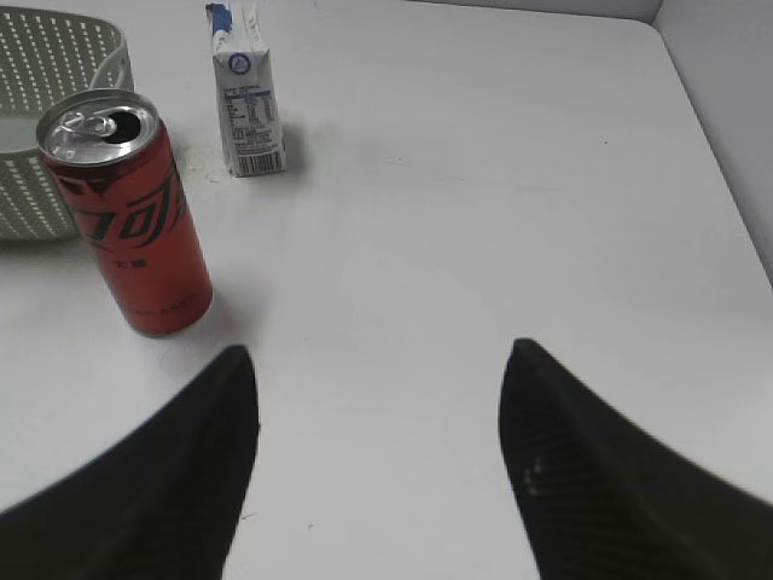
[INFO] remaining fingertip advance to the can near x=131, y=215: 0.176 m
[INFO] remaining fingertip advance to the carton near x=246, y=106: 0.321 m
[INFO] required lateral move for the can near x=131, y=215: left
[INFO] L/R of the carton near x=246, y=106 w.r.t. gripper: left
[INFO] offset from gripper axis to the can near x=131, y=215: 0.118 m to the left, then 0.023 m down
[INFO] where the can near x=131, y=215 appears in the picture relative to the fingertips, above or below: above
